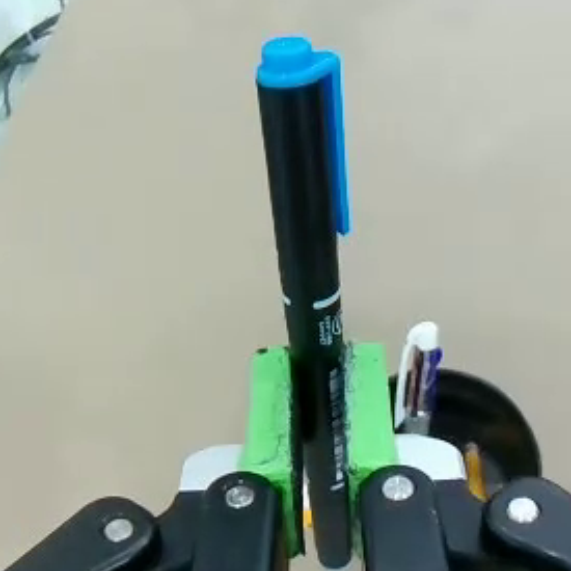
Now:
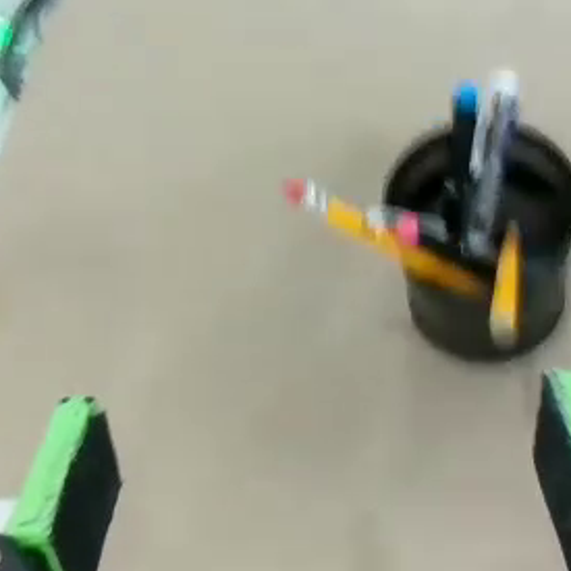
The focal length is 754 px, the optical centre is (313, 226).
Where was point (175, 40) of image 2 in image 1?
[136, 160]
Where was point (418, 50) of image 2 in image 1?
[393, 208]
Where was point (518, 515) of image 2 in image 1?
out of view
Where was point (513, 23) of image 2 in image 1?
[500, 185]
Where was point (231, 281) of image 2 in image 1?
[172, 454]
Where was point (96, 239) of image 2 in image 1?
[37, 383]
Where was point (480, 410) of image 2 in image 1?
out of view
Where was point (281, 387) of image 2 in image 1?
out of view
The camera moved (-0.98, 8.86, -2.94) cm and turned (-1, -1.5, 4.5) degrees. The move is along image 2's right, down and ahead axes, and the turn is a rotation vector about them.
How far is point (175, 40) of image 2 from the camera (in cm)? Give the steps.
In image 1: (136, 160)
Lens distortion: too large to triangulate
Depth ≈ 51.4 cm
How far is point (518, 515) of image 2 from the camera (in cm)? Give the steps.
In image 1: out of view, so can't triangulate
Depth ≈ 32.5 cm
